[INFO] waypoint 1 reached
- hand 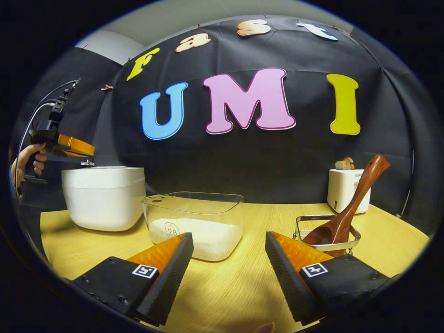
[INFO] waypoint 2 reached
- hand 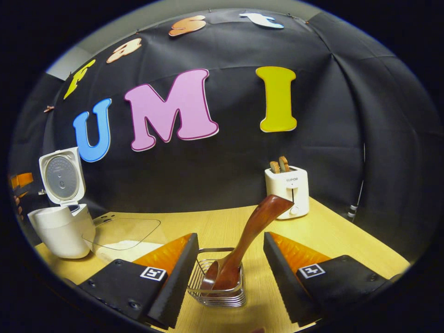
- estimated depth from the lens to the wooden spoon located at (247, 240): 5.0 inches
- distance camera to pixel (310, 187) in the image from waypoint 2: 21.1 inches
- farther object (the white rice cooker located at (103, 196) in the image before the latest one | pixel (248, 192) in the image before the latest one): pixel (248, 192) in the image before the latest one
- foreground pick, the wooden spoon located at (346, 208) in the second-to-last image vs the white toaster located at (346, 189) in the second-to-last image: the wooden spoon
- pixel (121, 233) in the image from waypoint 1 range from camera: 12.1 inches
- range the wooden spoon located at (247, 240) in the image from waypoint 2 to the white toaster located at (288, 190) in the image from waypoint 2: 12.4 inches
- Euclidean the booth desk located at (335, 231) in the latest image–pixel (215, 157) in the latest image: 19.1 inches
